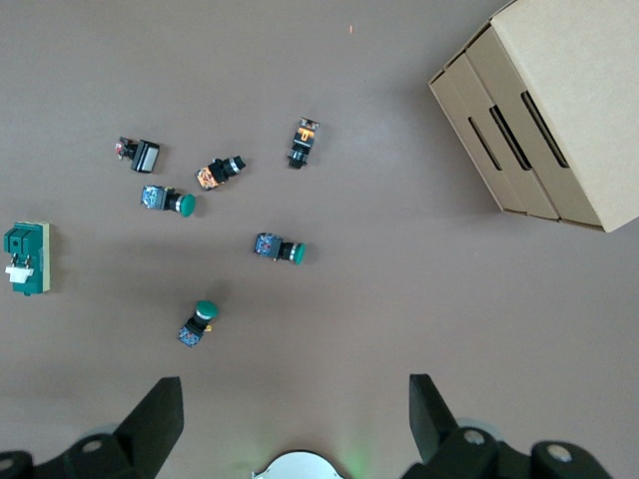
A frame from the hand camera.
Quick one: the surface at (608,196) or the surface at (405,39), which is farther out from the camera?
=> The surface at (405,39)
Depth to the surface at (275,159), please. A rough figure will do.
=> About 25 inches
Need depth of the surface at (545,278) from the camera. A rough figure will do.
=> About 26 inches
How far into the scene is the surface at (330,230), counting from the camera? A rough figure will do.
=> About 26 inches
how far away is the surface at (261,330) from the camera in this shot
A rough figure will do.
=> About 27 inches
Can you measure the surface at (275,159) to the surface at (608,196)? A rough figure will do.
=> About 18 inches
